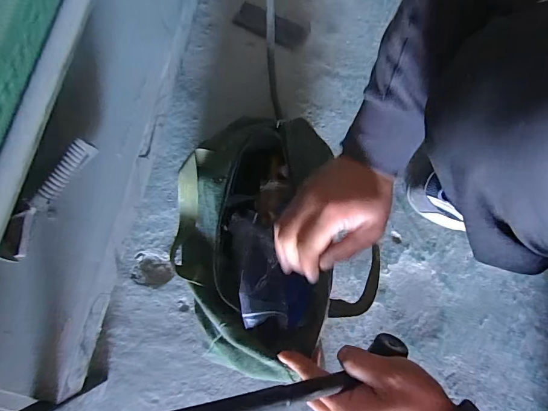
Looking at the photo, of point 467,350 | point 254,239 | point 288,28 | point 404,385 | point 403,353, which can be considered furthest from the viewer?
point 288,28

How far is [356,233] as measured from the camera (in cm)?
34.4

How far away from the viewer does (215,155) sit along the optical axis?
18.48 inches

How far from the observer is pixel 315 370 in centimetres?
34.0

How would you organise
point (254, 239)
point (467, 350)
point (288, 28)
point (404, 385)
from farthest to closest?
point (288, 28) > point (467, 350) > point (254, 239) > point (404, 385)

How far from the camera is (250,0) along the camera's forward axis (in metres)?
0.65

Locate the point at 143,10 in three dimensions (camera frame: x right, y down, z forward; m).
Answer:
(-0.176, -0.263, 0.489)

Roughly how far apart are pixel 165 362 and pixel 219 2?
1.970ft

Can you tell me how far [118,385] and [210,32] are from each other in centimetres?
57.6

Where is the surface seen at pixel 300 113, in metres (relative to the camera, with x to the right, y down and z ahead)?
(0.045, -0.153, 0.600)

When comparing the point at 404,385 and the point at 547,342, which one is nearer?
the point at 404,385

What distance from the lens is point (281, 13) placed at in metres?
0.63

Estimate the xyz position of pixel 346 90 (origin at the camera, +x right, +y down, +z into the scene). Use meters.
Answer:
(0.122, -0.194, 0.609)

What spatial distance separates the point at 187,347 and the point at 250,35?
0.52 meters

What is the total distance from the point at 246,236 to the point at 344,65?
1.156 ft

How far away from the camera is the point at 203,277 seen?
447mm

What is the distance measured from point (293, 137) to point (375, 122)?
17.9 centimetres

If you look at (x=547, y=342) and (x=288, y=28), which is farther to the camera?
(x=288, y=28)

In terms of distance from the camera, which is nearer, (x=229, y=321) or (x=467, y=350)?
(x=229, y=321)

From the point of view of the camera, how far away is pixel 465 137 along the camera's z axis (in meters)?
0.21

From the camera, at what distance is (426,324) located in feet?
1.76

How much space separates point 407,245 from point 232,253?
27.6 centimetres

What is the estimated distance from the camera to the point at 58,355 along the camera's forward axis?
0.40m
